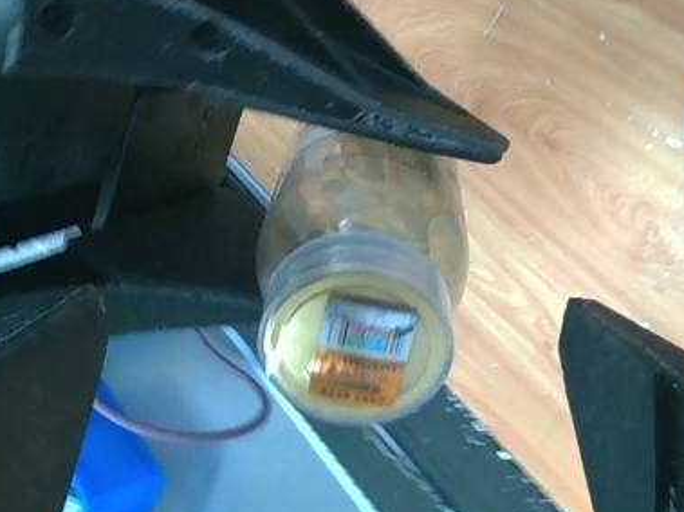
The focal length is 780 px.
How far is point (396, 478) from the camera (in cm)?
53.8
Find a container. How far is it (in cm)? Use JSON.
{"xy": [365, 244], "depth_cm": 15.7}
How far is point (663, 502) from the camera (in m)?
0.10
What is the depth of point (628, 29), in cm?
40.9
